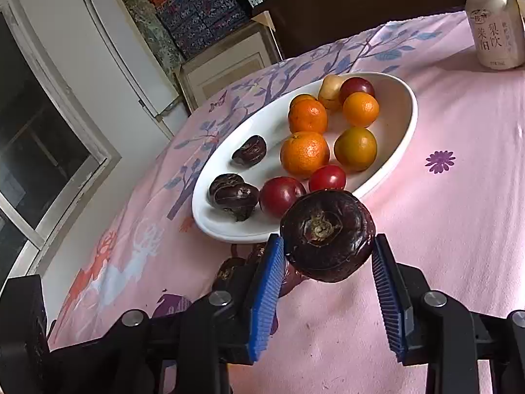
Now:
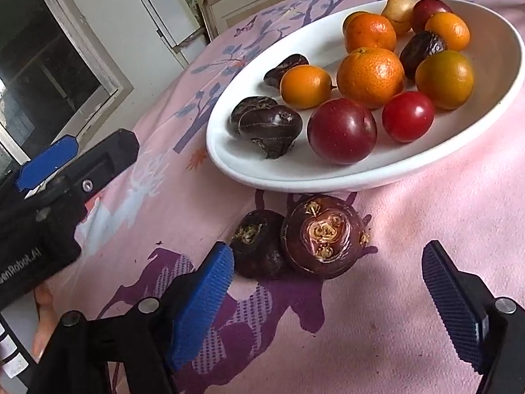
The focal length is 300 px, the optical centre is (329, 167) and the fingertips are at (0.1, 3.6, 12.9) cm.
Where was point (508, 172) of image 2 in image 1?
[401, 213]
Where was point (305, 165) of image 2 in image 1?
[262, 224]
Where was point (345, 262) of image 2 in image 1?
[287, 285]
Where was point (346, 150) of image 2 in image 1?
[284, 212]
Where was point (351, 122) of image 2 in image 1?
[285, 193]
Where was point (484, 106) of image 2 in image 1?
[381, 166]
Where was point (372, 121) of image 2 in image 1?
[302, 189]
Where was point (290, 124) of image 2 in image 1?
[249, 196]
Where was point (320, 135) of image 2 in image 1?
[267, 204]
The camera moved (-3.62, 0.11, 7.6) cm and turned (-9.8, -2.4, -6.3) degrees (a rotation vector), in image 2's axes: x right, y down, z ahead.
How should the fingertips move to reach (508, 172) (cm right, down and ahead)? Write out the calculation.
In image 1: (401, 213)
Lens distortion: too large to triangulate
Estimated depth ≈ 14.1 cm
Right of the camera ≈ 9.7 cm
Down from the camera ≈ 0.3 cm
Offset = (right, down, depth) - fingertips = (9.7, 0.3, 14.1) - (0.1, 3.6, 12.9) = (9.6, -3.3, 1.2) cm
Between the fingers? no
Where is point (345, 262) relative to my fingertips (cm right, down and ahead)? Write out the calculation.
In image 1: (287, 285)
Lens distortion: too large to triangulate
Estimated depth ≈ 13.3 cm
Right of the camera ≈ 0.7 cm
Down from the camera ≈ 4.4 cm
Offset = (right, down, depth) - fingertips = (0.7, 4.4, 13.3) - (0.1, 3.6, 12.9) = (0.6, 0.8, 0.4) cm
Between the fingers? yes
